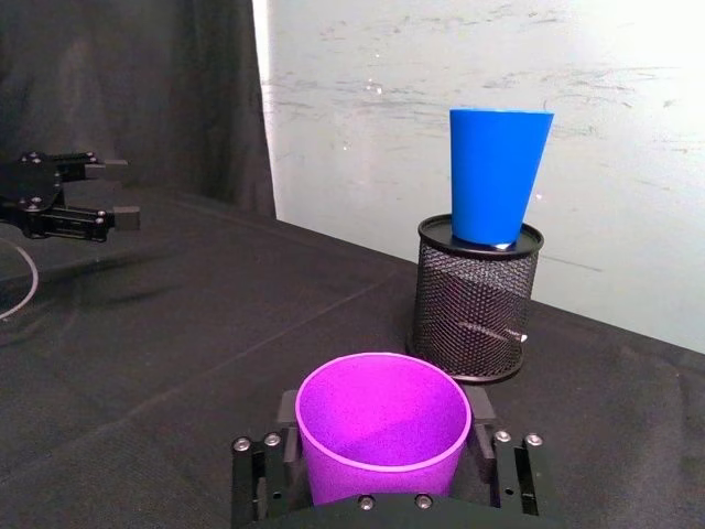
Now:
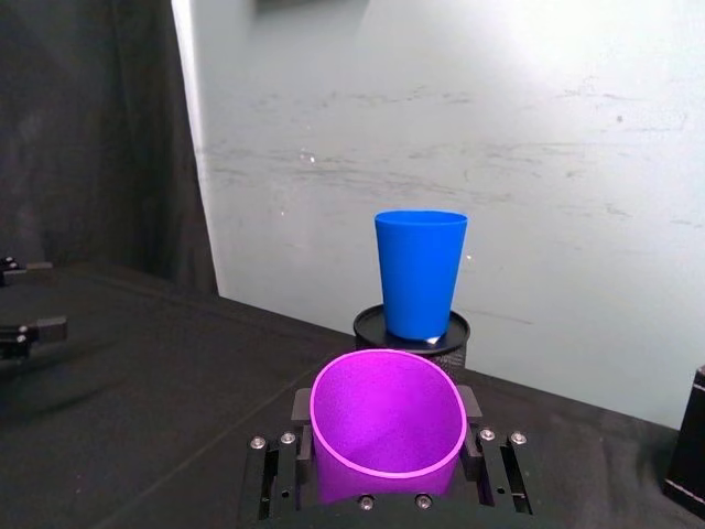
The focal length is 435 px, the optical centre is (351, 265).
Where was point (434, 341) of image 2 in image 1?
[503, 247]
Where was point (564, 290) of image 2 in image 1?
[644, 235]
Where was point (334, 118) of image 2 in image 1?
[405, 45]
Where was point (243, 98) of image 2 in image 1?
[312, 26]
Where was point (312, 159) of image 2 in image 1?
[379, 90]
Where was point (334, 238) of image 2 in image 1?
[396, 175]
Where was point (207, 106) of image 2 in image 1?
[275, 35]
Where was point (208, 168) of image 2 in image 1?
[273, 101]
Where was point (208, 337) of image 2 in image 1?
[268, 254]
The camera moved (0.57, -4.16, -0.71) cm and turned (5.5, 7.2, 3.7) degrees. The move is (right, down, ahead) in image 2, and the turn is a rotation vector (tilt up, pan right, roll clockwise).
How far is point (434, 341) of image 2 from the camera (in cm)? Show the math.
Same point in image 1: (503, 247)
Lens distortion: small
With the camera's turn undone = (503, 247) rotated by (-5.5, -7.2, -3.7) degrees = (444, 281)
Parallax in y = 281 − 341 = -60 px
Pixels from centre = 281 − 265 = 16 px
Depth = (focal length × move down − pixels from centre × move ahead) ÷ parallax = (435 × (-4.16) − 16 × (-0.71)) ÷ (-60) = (-1809.6 − (-11.36)) ÷ (-60) = -1798.24 ÷ (-60) = 30.0 cm
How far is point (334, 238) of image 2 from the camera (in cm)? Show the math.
Same point in image 1: (396, 175)
Lens distortion: small
With the camera's turn undone = (396, 175) rotated by (-5.5, -7.2, -3.7) degrees = (336, 217)
Parallax in y = 217 − 238 = -21 px
Pixels from centre = 217 − 265 = -48 px
Depth = (focal length × move down − pixels from centre × move ahead) ÷ parallax = (435 × (-4.16) − (-48) × (-0.71)) ÷ (-21) = (-1809.6 − 34.08) ÷ (-21) = -1843.68 ÷ (-21) = 87.8 cm
